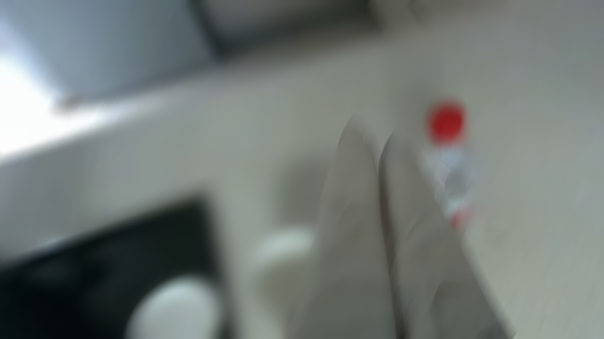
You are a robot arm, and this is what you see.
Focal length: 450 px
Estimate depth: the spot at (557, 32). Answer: It's roughly 652 millimetres from the lens.
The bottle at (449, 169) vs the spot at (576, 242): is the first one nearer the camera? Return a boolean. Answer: True
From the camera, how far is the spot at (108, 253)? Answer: The camera is 614 millimetres from the spot at (108, 253).
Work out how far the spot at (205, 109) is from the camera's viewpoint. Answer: That's 717 millimetres.
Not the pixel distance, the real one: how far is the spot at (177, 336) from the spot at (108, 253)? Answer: Straight line: 164 millimetres.
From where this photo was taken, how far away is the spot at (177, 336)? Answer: About 523 millimetres from the camera.
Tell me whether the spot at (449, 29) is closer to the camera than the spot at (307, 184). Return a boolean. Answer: False
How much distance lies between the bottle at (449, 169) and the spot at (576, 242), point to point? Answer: The distance is about 217 millimetres.
